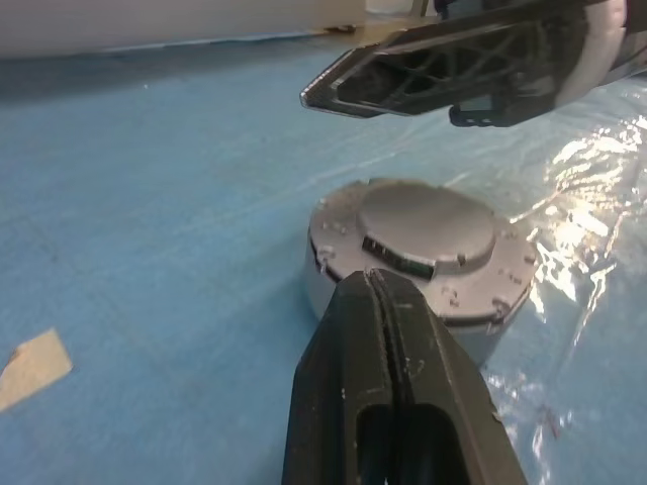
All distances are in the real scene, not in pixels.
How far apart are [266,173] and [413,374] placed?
0.238 meters

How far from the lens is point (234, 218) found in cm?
23.0

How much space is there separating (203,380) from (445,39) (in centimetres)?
14.7

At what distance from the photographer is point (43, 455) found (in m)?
0.121

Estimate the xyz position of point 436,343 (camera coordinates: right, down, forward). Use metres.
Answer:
(0.019, 0.017, 0.069)

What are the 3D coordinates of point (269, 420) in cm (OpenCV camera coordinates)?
(-1.9, 6.0, 13.7)

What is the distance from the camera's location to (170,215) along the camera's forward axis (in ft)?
0.744

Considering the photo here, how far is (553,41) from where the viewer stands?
14.0 centimetres

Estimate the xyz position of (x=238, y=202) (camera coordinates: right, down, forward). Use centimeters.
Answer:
(-5.4, -2.7, 24.5)

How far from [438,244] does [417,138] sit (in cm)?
24.5

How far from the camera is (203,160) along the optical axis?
11.43 inches

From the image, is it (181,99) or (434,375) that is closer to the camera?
(434,375)

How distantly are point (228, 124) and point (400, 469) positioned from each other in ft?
1.090

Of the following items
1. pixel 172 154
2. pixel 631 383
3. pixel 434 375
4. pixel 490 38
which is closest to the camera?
pixel 434 375

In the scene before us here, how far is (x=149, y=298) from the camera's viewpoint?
175 millimetres

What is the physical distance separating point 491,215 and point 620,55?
74 millimetres

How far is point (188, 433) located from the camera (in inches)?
5.10

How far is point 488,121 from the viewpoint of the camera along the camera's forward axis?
15.4 centimetres

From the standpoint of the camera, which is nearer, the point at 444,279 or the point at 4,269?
the point at 444,279

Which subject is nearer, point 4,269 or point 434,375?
point 434,375

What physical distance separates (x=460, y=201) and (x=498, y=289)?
4.4 cm

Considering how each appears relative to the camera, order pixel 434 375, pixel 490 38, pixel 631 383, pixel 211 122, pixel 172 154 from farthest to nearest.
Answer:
1. pixel 211 122
2. pixel 172 154
3. pixel 631 383
4. pixel 490 38
5. pixel 434 375

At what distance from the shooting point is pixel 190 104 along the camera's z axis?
14.99 inches
